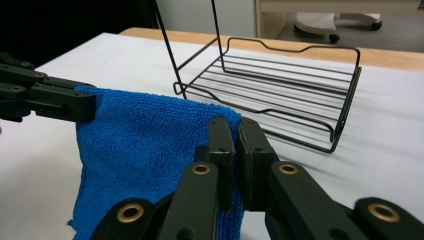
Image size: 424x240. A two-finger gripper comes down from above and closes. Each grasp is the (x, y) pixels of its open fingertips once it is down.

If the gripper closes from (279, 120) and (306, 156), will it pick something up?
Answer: No

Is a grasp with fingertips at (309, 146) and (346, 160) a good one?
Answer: No

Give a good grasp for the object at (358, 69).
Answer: [[330, 103], [359, 123]]

